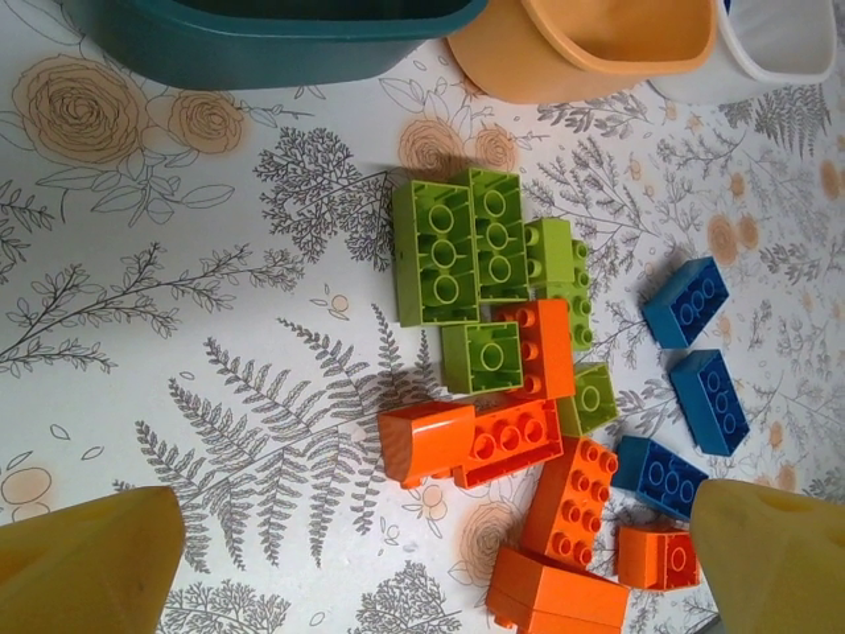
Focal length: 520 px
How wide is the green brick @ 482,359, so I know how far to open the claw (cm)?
3.7
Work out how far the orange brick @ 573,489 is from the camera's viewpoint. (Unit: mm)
262
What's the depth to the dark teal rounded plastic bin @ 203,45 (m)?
0.155
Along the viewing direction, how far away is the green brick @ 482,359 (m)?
0.236
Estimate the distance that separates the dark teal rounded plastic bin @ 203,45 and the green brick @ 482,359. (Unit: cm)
16.1
